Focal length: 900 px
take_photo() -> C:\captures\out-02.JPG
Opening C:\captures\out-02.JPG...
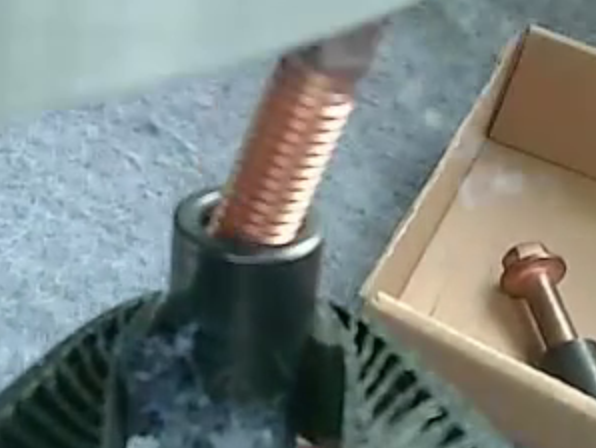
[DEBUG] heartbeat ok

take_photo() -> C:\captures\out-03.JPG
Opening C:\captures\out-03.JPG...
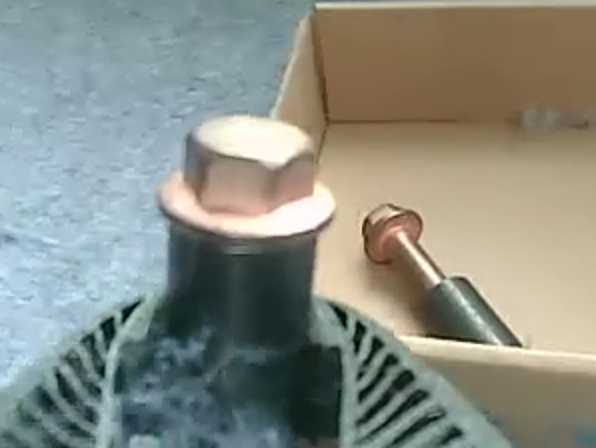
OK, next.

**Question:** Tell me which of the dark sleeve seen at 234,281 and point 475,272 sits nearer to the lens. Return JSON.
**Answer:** {"result": "dark sleeve seen at 234,281"}

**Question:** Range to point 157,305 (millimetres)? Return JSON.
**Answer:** {"result_mm": 115}

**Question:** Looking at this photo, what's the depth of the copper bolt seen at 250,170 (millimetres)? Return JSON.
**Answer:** {"result_mm": 98}

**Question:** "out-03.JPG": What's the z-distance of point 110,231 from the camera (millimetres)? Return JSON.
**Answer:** {"result_mm": 325}

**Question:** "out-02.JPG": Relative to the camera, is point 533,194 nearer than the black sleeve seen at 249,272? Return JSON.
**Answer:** {"result": false}

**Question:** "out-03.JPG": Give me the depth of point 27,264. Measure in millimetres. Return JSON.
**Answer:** {"result_mm": 318}

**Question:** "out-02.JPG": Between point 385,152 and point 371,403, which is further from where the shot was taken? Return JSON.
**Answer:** {"result": "point 385,152"}

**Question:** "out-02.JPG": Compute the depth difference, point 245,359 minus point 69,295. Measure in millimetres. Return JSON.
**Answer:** {"result_mm": -162}

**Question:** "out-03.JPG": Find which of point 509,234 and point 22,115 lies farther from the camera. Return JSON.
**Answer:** {"result": "point 22,115"}

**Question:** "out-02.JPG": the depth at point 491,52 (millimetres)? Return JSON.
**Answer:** {"result_mm": 399}

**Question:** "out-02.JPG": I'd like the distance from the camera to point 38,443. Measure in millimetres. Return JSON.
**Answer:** {"result_mm": 95}

